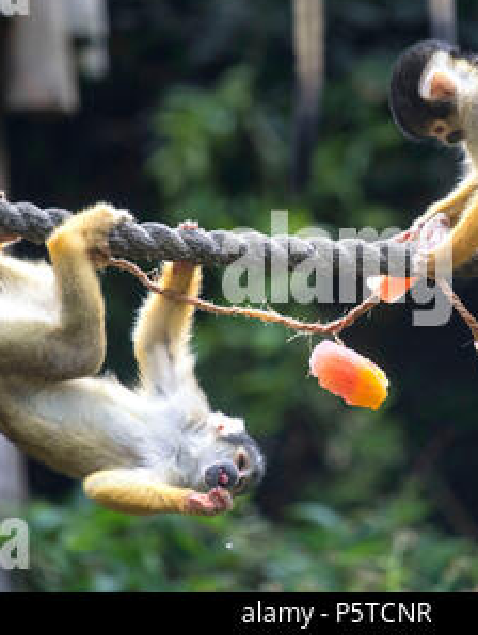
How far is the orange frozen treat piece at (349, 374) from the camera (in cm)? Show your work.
Opposite edges: (311, 350), (386, 399)
Actual span ≈ 24.5 cm
Span in pixels = sqrt((386 - 311)^2 + (399 - 350)^2) = 90 px
Focal length ≈ 1210 px
Distance = focal length * actual span / span in pixels = 1210 * 24.5 / 90 = 329.4 cm
